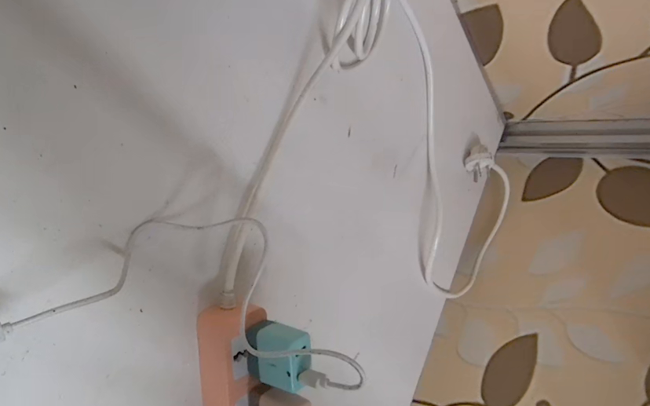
How far do you reckon the point at [421, 33] is from the point at [348, 342] (mm)? Digits only. 315
How far do you reckon the point at [353, 142] is from the point at [283, 206] (mm)? Digits only. 114
How far do you reckon the point at [539, 1] is from the point at [239, 114] (mm)? Digits only. 436
How far does the camera sit from the point at [421, 33] (mm)? Digits only. 618
distance camera the point at [239, 114]
Use mm. Digits only. 415
Need depth of the point at [283, 206] from the camera. Use mm. Digits only. 467
what depth is the point at [210, 263] at
Use mm. Digits only. 400
